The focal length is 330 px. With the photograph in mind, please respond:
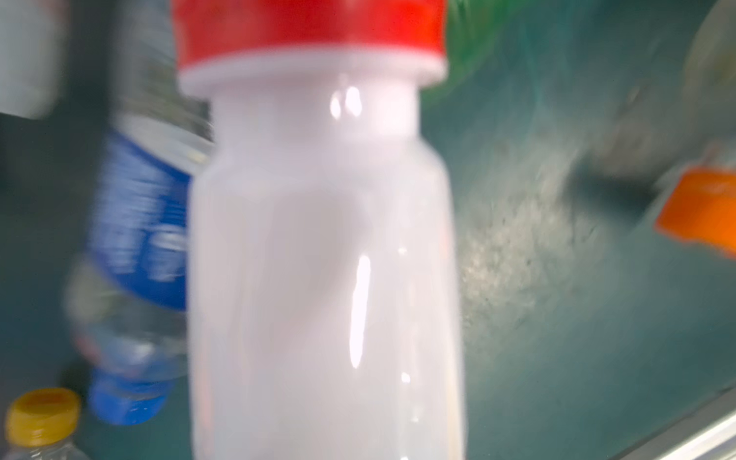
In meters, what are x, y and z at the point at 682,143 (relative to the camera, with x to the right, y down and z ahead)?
(0.115, -0.028, 0.142)

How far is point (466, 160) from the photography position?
0.143 m

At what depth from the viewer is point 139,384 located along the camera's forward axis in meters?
0.110

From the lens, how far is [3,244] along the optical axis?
15.1 cm

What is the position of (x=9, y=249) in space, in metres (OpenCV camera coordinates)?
(-0.187, 0.009, 0.151)

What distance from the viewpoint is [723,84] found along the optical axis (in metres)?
0.138

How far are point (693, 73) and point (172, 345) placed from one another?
0.666ft

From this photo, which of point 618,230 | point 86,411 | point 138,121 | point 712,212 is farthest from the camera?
point 86,411

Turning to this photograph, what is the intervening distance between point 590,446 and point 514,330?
0.072 meters

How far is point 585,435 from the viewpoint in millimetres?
166

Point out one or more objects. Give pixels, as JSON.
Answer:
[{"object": "white bottle", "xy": [325, 276]}]

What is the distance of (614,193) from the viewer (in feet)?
0.475

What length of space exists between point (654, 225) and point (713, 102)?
4.2 cm

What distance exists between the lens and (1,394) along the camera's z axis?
16.7 centimetres

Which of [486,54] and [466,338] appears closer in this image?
[486,54]

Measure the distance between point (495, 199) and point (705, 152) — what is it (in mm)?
73

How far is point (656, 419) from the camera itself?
0.164 metres

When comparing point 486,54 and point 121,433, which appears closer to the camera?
point 486,54
